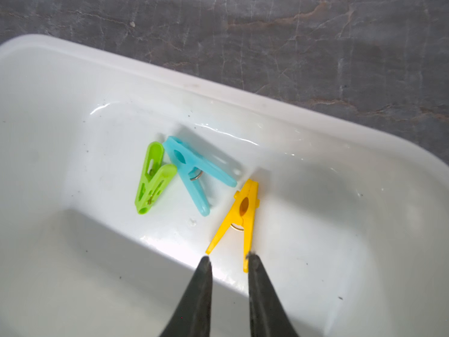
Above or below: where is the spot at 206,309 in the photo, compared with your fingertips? In the photo, the spot at 206,309 is below the fingertips.
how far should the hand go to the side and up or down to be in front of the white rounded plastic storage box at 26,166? Centering the claw on the white rounded plastic storage box at 26,166 means moving it 135 millimeters left and 19 millimeters up.
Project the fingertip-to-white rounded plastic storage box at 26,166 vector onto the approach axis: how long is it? For the fingertips to be even with the white rounded plastic storage box at 26,166, the arm must advance 56 millimeters.
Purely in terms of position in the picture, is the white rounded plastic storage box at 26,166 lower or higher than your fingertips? The white rounded plastic storage box at 26,166 is higher in the picture.
